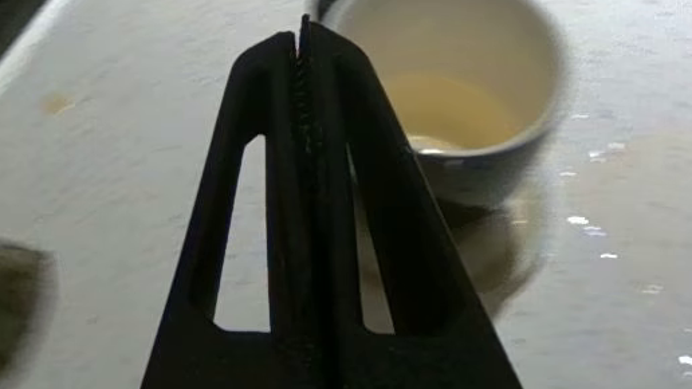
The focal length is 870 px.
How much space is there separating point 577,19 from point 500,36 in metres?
0.12

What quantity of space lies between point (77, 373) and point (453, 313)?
310mm

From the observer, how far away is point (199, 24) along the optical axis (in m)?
0.46

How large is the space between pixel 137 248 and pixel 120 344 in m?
0.04

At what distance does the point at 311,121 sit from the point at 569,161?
330 millimetres

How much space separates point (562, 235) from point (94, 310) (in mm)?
209

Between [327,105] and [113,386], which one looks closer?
[327,105]

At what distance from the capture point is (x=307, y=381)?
8.0cm

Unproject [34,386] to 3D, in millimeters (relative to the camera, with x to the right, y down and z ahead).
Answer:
(-132, 81, 361)

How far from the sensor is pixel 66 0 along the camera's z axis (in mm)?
465

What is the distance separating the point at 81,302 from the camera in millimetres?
380

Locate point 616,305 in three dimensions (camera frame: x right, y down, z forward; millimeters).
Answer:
(110, 45, 386)

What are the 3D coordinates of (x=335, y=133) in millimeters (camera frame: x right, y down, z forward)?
(-2, -7, 103)

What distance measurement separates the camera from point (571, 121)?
430mm

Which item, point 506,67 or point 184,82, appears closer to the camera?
point 506,67

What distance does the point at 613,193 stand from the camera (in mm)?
411

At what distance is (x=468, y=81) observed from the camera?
14.68 inches

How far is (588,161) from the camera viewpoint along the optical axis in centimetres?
41.9

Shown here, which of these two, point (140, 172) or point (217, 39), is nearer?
point (140, 172)

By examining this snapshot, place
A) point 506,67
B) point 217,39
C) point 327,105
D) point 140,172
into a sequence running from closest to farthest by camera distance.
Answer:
point 327,105 → point 506,67 → point 140,172 → point 217,39

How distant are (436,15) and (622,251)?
5.22 inches

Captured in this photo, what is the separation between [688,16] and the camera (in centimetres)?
46.3

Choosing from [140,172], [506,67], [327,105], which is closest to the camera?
[327,105]
